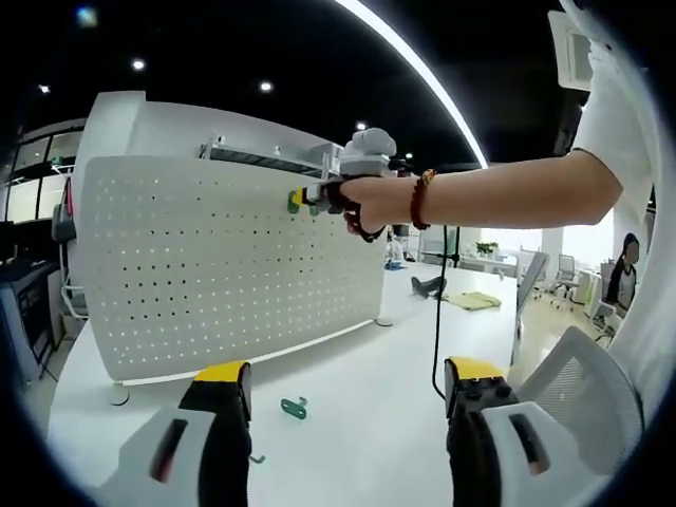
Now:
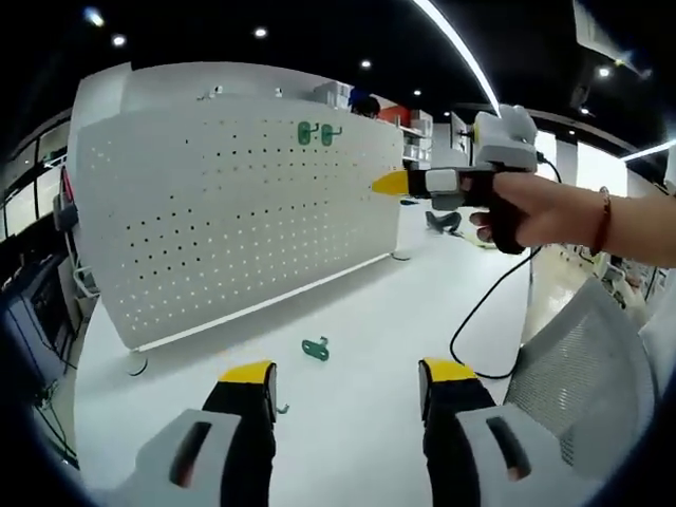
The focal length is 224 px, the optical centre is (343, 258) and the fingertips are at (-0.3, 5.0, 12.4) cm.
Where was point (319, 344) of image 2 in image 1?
[298, 404]
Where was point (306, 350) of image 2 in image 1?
[285, 408]
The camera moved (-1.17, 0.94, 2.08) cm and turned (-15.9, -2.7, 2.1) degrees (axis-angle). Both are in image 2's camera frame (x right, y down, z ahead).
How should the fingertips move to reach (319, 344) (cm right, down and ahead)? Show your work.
Same point in image 1: (298, 404)
Lens distortion: too large to triangulate
Depth by eye ~ 29.3 cm
Right of the camera ~ -3.4 cm
Down from the camera ~ 11.9 cm
From the fingertips = (right, down, depth) - fingertips = (-3.4, 11.9, 29.3) - (-0.3, 5.0, 12.4) = (-3.1, 6.9, 16.9) cm
Between the fingers? no
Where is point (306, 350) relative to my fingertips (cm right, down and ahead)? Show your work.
Same point in image 1: (285, 408)
Lens distortion: too large to triangulate
Depth by eye ~ 30.4 cm
Right of the camera ~ -5.4 cm
Down from the camera ~ 13.3 cm
From the fingertips = (right, down, depth) - fingertips = (-5.4, 13.3, 30.4) - (-0.3, 5.0, 12.4) = (-5.1, 8.3, 18.0) cm
Between the fingers? no
